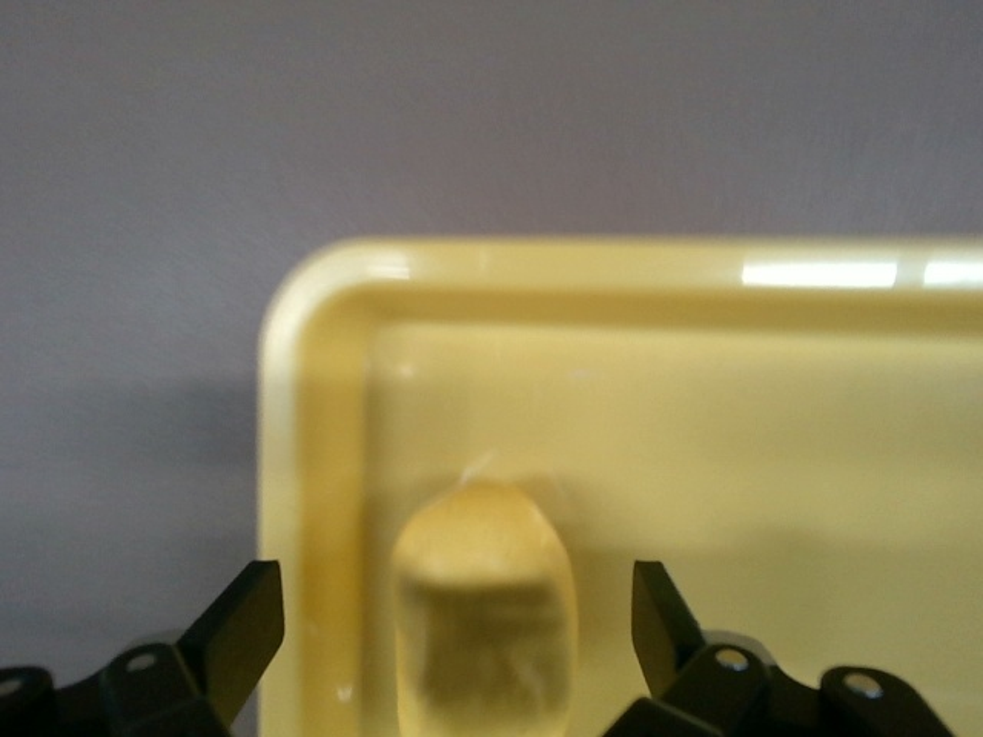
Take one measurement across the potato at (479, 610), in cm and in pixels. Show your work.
True span ≈ 6.0 cm
Endpoints: (395, 610), (576, 610)
Span in the image = 576 − 395 = 181 px
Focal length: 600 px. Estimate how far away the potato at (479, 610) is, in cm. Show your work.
Distance from the camera = focal length × true span / span in the image = 600 × 6.0 / 181 = 19.9 cm
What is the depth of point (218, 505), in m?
0.236
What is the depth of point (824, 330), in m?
0.196
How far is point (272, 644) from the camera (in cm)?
14.5
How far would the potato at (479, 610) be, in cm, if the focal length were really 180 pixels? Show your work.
Distance from the camera = focal length × true span / span in the image = 180 × 6.0 / 181 = 6.0 cm
